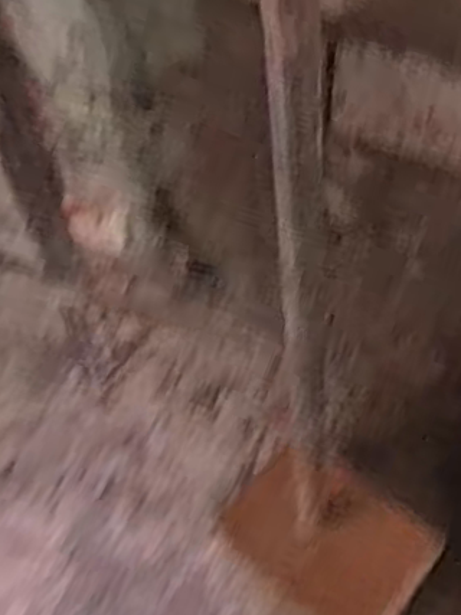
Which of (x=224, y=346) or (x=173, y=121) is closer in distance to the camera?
(x=173, y=121)

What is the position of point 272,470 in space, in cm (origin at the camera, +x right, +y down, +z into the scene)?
(7.5, 26.7, 153.2)

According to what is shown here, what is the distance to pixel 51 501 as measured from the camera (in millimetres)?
1622

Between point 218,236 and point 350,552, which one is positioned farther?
point 218,236

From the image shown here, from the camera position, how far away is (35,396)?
5.738 ft

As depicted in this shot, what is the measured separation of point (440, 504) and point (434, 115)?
0.73 meters

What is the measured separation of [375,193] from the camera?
1.45 meters

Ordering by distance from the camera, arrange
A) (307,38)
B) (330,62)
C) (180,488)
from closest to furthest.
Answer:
(307,38) → (330,62) → (180,488)

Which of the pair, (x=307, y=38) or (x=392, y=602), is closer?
(x=307, y=38)

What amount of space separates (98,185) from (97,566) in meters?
0.68

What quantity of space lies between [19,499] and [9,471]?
0.06 meters

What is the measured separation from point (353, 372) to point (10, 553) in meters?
0.64

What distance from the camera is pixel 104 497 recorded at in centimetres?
159.5

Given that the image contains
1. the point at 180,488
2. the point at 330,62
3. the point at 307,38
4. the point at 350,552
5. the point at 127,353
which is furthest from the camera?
the point at 127,353

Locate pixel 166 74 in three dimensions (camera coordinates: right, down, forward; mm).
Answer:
(-109, -387, 1434)

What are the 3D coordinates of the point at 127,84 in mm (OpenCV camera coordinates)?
(-175, -375, 1461)

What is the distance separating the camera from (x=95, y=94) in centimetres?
150.7

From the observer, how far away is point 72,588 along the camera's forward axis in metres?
1.53

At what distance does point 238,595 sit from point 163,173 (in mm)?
736

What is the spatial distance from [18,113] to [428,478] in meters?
0.99

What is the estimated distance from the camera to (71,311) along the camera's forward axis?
1.79 metres

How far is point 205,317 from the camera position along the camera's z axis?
1.79 m

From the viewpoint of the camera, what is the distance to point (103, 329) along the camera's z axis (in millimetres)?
1780
